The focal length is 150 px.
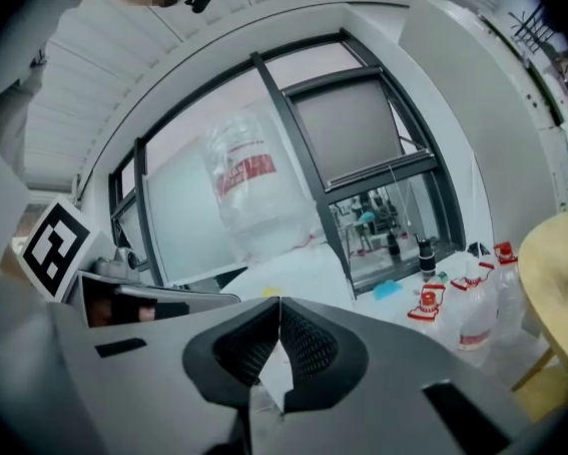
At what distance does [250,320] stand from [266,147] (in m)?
0.398

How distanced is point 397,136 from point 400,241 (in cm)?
81.1

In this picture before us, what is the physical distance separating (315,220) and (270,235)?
0.144m

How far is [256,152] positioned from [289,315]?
37.5 cm

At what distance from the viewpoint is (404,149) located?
860 millimetres

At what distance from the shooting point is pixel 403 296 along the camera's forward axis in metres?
0.667

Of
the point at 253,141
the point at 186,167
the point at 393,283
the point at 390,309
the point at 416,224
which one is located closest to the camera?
the point at 253,141

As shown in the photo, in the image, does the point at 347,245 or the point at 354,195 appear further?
the point at 347,245

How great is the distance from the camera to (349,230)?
1076 mm

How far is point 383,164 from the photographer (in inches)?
31.75

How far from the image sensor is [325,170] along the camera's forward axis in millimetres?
955

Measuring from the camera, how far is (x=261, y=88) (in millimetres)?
990

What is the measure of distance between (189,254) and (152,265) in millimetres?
534

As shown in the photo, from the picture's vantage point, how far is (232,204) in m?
0.373

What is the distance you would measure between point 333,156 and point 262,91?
2.696 ft

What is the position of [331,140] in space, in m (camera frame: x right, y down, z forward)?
(0.329, -0.605, 0.942)

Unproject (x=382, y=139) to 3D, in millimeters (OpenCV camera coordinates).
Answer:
(707, -629, 879)

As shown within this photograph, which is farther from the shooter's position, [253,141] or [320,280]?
[253,141]

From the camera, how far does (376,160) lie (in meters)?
0.901

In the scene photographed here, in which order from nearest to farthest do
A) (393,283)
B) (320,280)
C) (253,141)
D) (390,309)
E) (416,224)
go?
(320,280) → (253,141) → (390,309) → (393,283) → (416,224)

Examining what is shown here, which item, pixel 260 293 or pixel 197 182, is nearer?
pixel 260 293

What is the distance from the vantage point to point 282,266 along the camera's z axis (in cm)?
34.6

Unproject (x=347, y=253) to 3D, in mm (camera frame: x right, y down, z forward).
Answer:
(474, 193, 1079)
